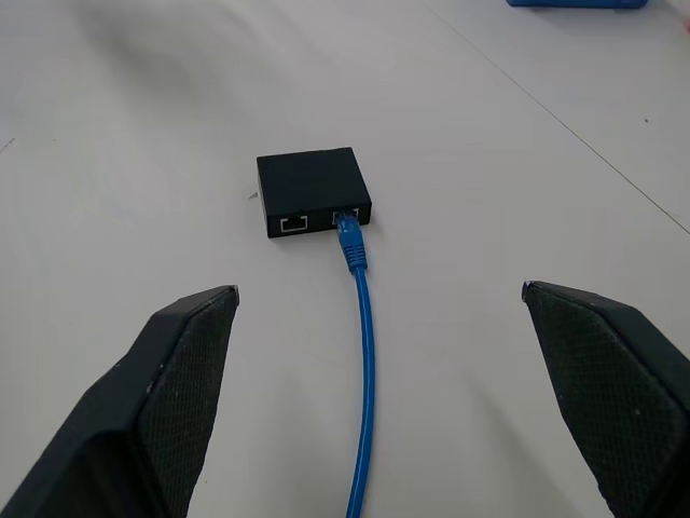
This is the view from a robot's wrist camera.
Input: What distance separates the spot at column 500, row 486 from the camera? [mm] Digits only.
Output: 147
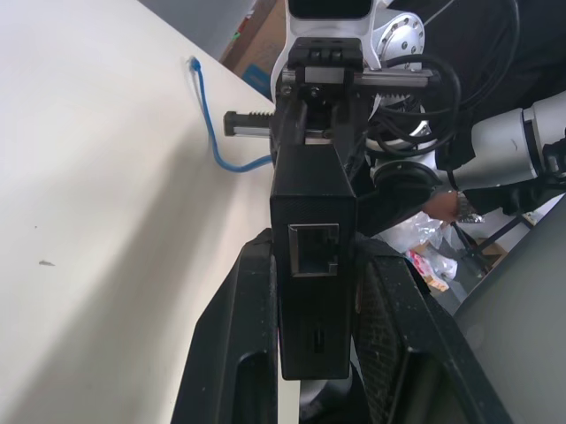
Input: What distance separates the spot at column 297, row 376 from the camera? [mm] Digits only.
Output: 97
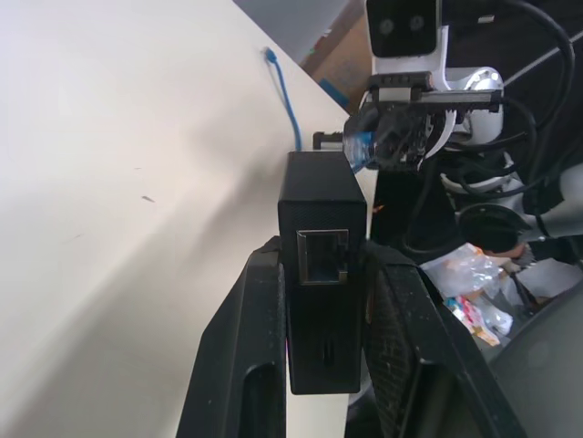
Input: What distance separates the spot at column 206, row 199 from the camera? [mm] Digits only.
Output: 247
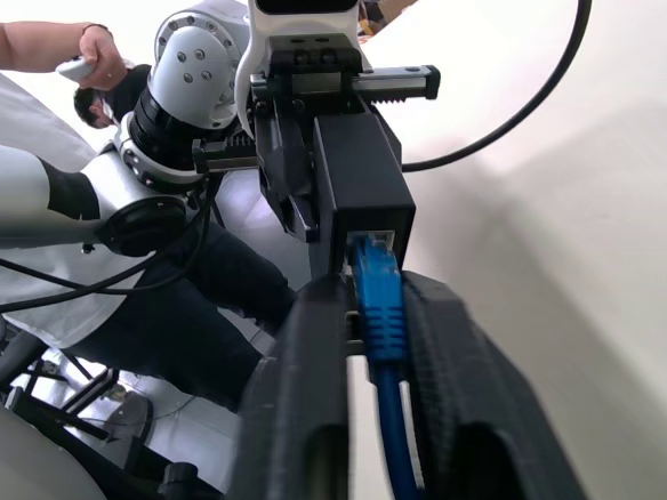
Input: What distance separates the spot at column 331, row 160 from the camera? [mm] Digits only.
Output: 120
